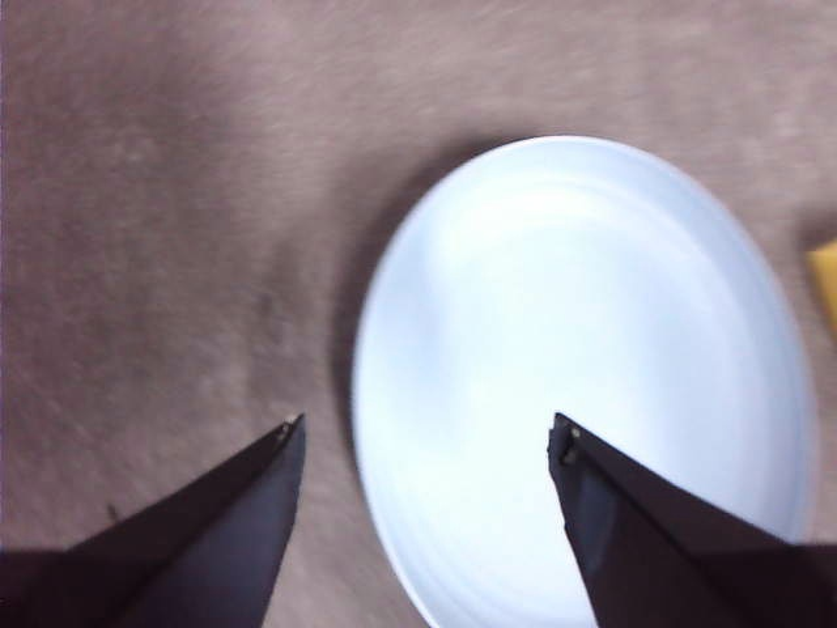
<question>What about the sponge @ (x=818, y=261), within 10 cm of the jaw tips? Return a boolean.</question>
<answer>False</answer>
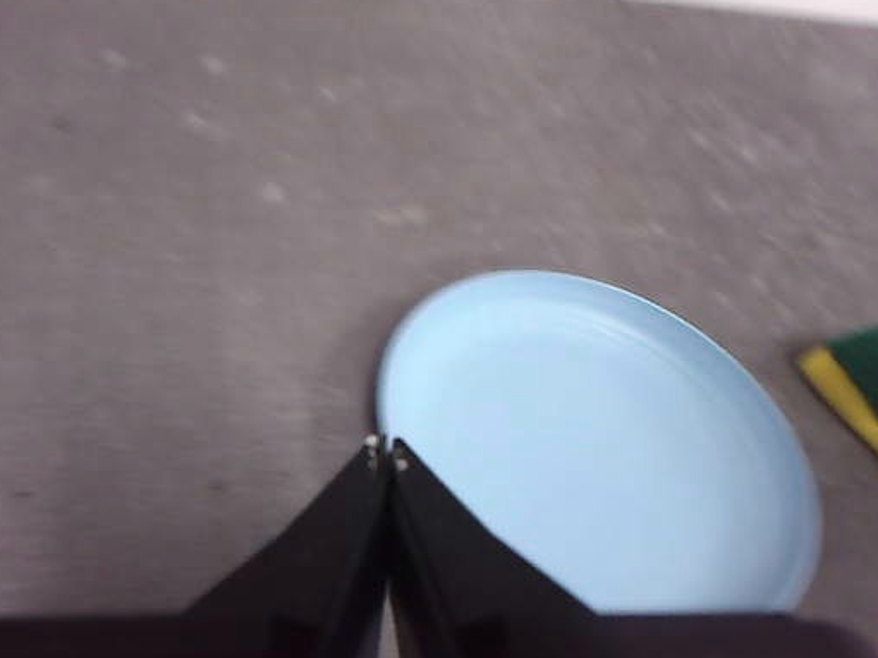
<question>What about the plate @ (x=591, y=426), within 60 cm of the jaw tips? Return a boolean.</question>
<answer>True</answer>
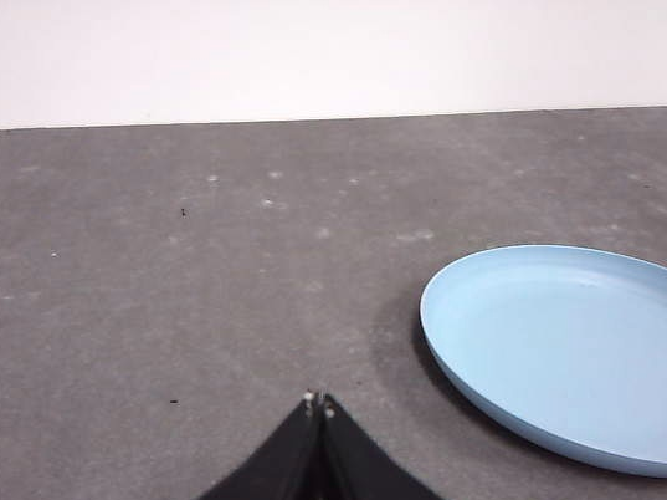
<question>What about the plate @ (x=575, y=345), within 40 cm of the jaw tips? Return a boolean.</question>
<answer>True</answer>
